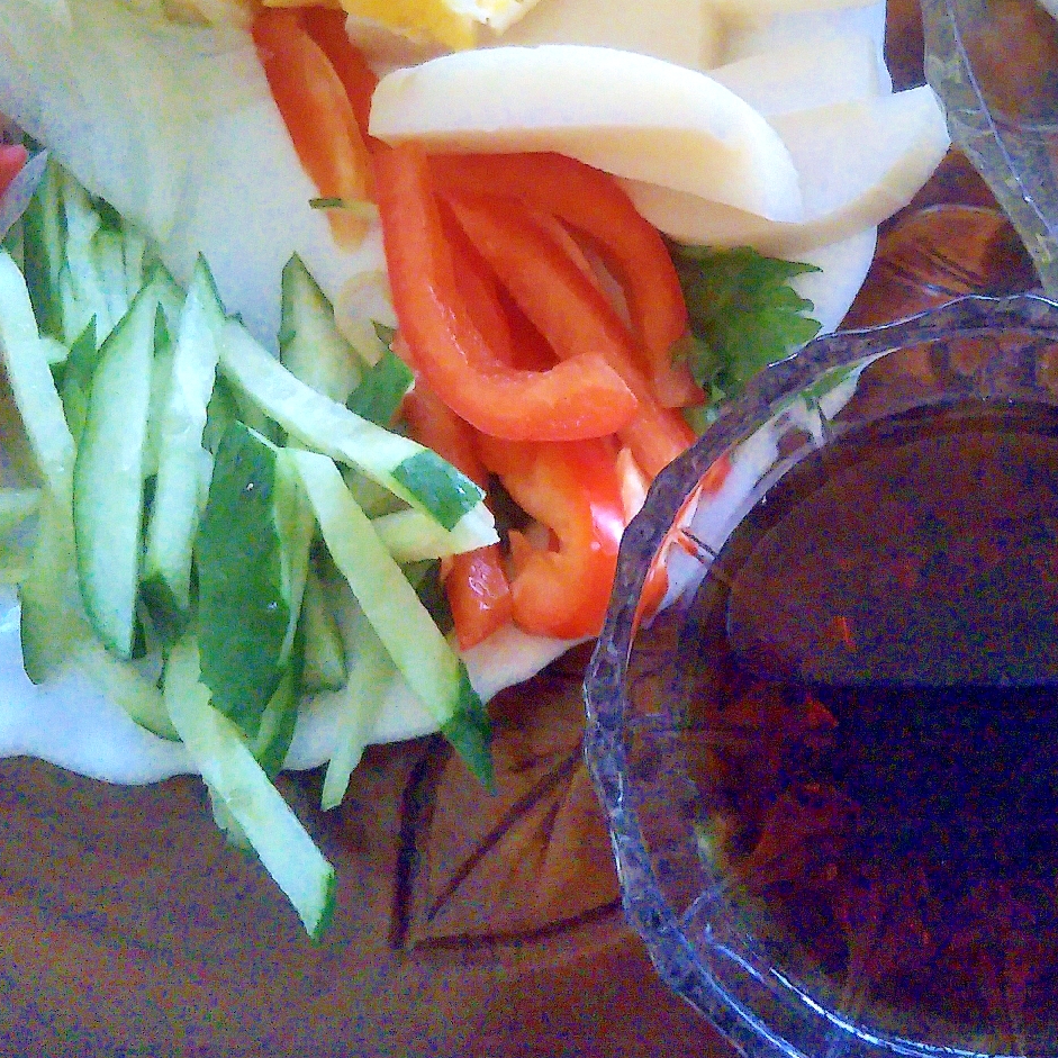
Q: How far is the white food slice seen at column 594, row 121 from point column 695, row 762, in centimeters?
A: Approx. 8.3 centimeters
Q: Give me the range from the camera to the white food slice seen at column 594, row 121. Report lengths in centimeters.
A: Approx. 24.7 centimeters
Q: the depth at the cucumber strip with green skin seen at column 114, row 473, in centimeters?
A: Approx. 24.0 centimeters
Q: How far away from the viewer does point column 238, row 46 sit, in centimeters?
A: Approx. 27.2 centimeters
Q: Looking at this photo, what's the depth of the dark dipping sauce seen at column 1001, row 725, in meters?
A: Approx. 0.219 meters
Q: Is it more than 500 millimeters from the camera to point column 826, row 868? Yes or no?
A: No
